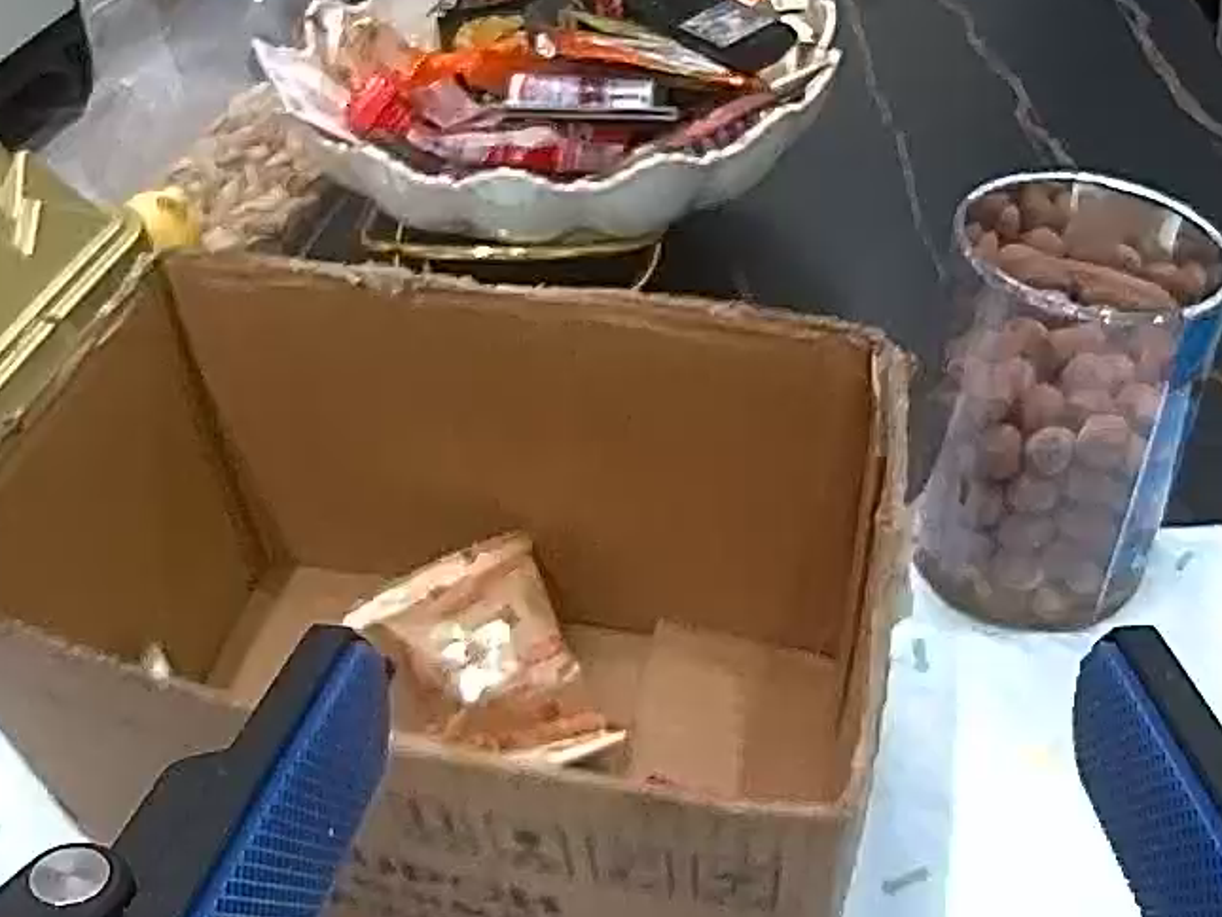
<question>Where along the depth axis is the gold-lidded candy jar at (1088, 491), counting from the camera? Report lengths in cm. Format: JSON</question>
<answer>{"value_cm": 37.8}</answer>
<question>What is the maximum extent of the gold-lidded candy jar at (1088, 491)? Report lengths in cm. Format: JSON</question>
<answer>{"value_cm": 16.7}</answer>
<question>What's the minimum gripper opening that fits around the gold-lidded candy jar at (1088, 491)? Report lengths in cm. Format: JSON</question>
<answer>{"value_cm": 8.5}</answer>
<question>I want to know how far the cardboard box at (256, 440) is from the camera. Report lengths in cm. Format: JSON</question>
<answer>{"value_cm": 38.0}</answer>
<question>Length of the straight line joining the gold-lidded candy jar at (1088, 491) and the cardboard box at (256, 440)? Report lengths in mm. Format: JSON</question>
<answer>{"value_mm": 284}</answer>
